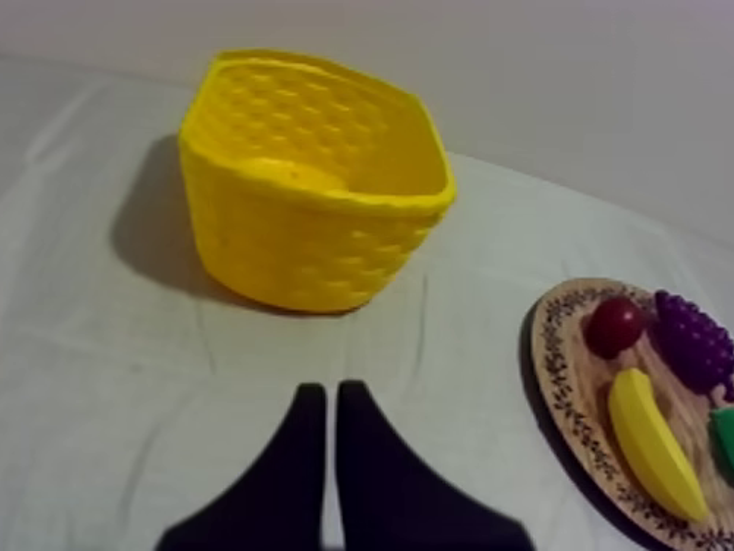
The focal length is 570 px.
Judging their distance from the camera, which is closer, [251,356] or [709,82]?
[251,356]

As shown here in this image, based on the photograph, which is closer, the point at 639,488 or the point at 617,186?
the point at 639,488

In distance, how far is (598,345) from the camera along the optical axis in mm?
481

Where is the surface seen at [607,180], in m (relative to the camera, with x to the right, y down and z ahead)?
(0.347, -0.135, 0.758)

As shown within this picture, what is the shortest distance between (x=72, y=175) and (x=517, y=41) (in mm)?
516

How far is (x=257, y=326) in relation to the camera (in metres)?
0.39

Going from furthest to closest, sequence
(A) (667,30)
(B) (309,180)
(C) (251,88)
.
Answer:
1. (A) (667,30)
2. (B) (309,180)
3. (C) (251,88)

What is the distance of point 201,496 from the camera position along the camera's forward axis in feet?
0.91

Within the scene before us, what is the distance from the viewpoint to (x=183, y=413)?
315 millimetres

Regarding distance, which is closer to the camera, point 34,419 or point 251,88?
point 34,419

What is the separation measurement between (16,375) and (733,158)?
944 millimetres

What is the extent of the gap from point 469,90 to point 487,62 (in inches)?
1.67

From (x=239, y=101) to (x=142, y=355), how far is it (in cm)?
25.4

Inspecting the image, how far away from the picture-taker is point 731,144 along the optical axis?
72.9 cm

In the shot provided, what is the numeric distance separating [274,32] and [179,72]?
0.12m

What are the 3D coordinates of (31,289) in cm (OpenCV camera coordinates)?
(-23.1, 0.9, 34.3)

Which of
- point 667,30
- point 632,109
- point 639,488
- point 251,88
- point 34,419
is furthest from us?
point 632,109

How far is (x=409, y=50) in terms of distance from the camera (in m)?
0.63

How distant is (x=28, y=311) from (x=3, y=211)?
0.395 ft

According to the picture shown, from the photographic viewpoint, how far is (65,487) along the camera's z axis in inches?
9.86

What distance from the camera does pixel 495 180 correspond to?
69.6 cm

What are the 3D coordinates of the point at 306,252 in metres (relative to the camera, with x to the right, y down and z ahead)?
(-0.038, -0.014, 0.360)

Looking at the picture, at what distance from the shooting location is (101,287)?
367 millimetres
